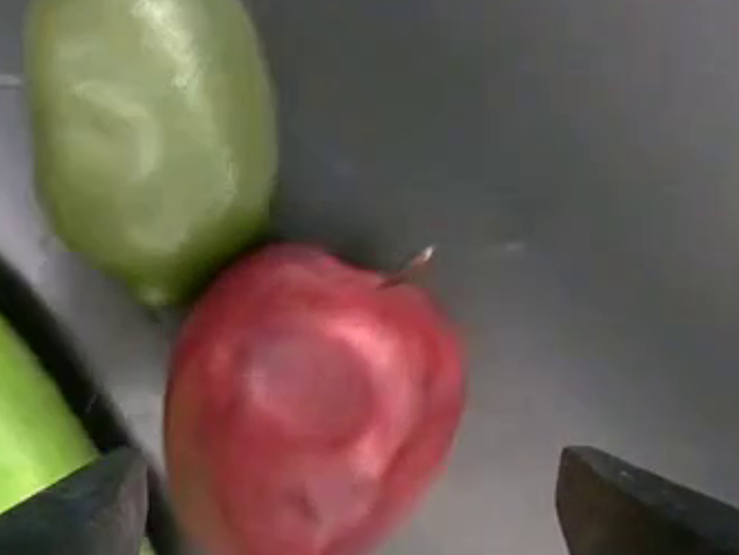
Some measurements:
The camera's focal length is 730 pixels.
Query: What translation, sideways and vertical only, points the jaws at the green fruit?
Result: left 4.1 cm / up 5.1 cm
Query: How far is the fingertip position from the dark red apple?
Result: ~4.4 cm
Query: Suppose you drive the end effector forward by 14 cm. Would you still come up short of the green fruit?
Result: no
